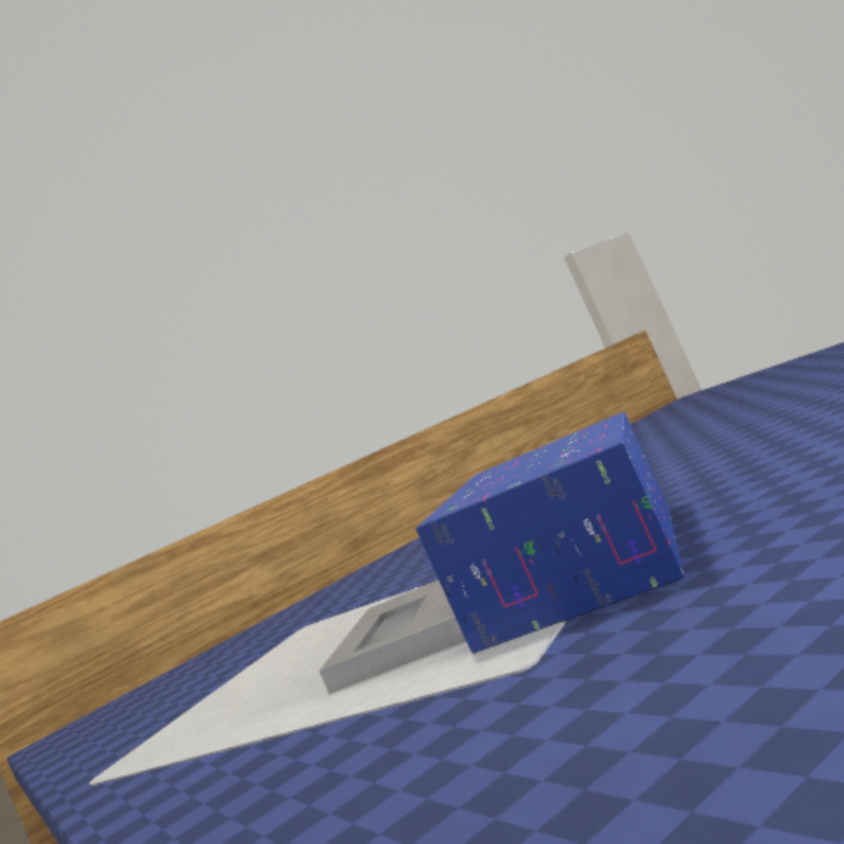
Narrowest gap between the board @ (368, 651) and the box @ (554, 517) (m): 0.011
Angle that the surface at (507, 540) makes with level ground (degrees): 90
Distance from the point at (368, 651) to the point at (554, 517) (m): 0.162
